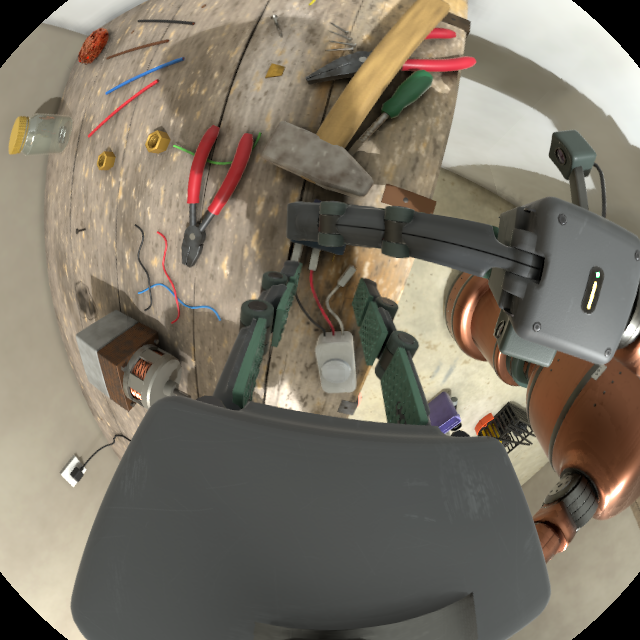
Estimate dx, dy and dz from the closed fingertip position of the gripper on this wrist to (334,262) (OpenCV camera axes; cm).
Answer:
(0.8, -3.6, 5.0)

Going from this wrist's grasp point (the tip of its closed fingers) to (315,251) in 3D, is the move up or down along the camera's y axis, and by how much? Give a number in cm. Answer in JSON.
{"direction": "up", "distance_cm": 4.1}

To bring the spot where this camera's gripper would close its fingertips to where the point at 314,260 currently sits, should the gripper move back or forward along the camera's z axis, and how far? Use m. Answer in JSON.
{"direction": "forward", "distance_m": 0.037}

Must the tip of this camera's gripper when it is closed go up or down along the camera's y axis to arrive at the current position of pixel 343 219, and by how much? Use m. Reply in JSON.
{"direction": "up", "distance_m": 0.039}

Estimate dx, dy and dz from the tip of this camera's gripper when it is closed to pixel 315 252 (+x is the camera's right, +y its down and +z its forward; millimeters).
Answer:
(-9, -41, 33)

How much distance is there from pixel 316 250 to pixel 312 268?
0.017 meters

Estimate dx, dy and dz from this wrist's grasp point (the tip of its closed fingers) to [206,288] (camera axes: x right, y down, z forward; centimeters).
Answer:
(-13.0, -1.8, 7.8)

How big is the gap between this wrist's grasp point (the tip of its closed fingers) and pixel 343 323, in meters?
0.079

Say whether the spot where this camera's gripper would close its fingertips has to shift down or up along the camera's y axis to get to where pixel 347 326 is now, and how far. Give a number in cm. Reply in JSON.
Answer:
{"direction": "down", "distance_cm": 2.3}

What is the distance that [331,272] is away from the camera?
0.224m

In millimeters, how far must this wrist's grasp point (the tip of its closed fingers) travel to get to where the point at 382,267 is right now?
76

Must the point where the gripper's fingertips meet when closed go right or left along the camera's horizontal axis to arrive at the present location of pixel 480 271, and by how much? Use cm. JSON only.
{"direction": "right", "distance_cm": 6.5}

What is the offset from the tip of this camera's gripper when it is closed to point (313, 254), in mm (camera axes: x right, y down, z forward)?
(-11, -39, 35)

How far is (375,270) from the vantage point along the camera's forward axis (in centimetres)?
21.8

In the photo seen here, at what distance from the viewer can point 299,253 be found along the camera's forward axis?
0.205 m

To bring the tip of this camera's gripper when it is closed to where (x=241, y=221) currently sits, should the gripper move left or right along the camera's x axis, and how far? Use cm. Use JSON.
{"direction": "left", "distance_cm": 8.0}

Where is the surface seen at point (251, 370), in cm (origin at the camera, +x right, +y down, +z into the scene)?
(-2.3, 1.7, 8.0)

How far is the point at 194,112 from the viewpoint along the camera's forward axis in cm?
16.6
